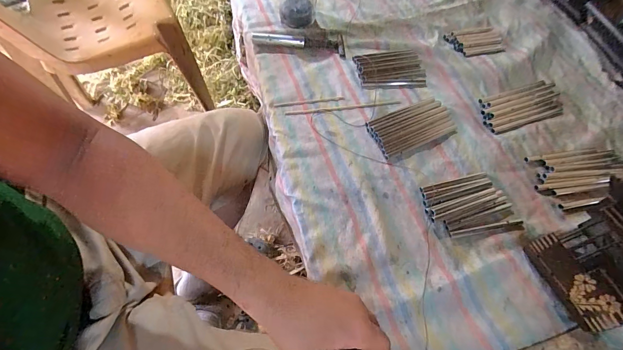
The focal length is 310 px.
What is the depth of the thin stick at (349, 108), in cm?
49.3
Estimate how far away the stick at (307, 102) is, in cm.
49.2
